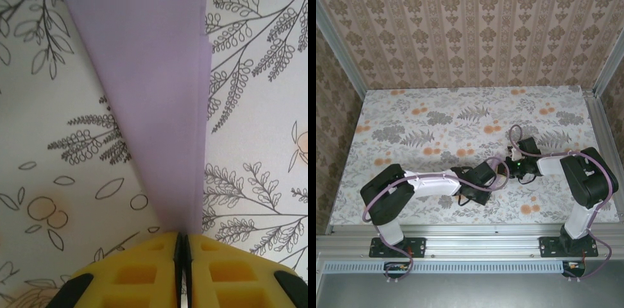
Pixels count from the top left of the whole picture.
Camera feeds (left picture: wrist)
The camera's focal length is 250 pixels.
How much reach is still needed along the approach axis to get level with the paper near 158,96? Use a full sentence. In the gripper's forward direction, the gap from the tips to the paper near 158,96 measures 0.015 m.
